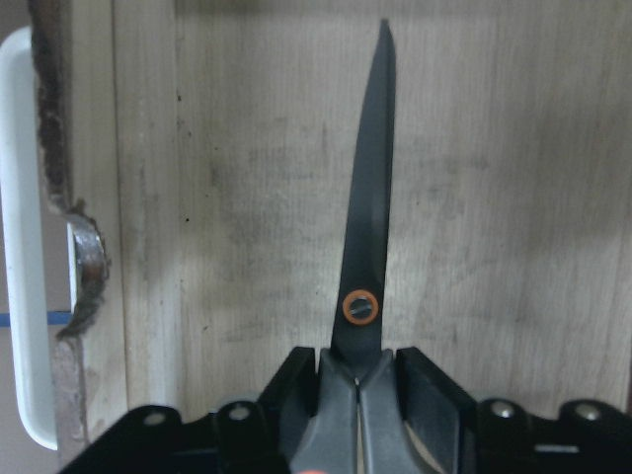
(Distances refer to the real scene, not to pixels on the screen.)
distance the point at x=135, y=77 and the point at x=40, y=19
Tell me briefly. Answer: ~3.4 cm
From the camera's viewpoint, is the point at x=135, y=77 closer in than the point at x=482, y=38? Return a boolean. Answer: true
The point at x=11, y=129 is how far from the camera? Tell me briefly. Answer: It's about 16.9 cm away.
